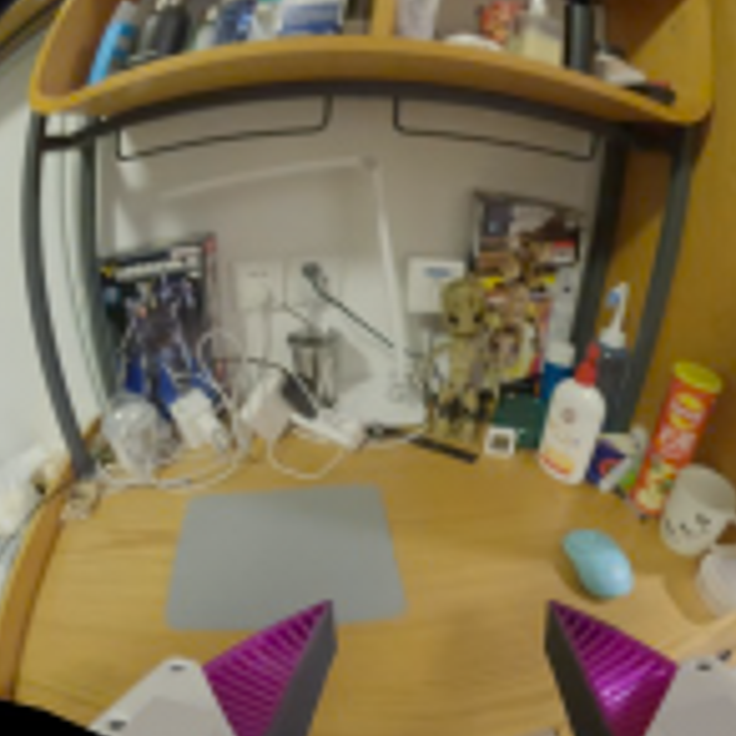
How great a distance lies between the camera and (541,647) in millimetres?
342

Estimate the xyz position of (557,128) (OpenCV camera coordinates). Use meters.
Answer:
(0.297, -0.426, 0.623)

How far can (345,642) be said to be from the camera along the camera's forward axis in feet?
1.195

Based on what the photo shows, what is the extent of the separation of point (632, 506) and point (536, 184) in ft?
1.793

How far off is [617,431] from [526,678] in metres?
0.471

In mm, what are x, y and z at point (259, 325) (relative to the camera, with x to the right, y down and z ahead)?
(-187, -77, 745)

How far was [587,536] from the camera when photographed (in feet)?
1.452

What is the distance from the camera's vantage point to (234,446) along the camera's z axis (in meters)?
0.662

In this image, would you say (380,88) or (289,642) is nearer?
(289,642)

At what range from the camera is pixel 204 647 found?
35.3 cm

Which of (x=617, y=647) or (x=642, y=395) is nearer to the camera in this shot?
(x=617, y=647)

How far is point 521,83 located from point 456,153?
24.4 cm

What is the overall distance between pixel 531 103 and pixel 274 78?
0.329 metres

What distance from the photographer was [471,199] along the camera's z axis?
685mm

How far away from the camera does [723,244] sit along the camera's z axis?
423 millimetres

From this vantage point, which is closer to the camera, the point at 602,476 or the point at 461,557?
the point at 461,557

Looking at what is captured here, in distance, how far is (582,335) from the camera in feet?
2.490

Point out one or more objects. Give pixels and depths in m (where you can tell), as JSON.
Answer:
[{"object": "grey mouse mat", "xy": [299, 557], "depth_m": 0.466}, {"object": "small light-blue mouse", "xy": [602, 567], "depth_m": 0.389}, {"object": "shelf", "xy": [350, 68], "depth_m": 0.416}, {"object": "orange tube", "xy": [662, 431], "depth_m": 0.463}, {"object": "glass", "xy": [703, 516]}, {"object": "plant", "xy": [486, 345], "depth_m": 0.722}]
